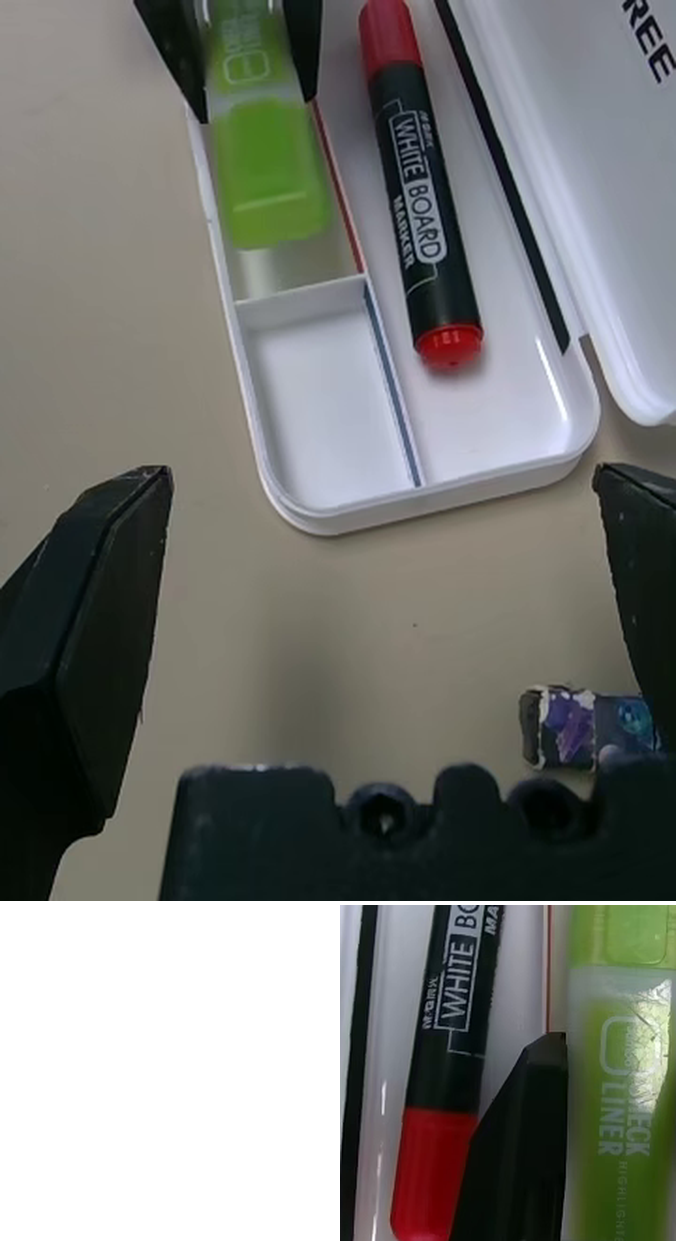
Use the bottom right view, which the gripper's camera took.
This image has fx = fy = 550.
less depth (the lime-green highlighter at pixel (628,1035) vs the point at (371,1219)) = the lime-green highlighter at pixel (628,1035)
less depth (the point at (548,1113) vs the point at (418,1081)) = the point at (548,1113)
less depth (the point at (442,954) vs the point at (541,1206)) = the point at (541,1206)
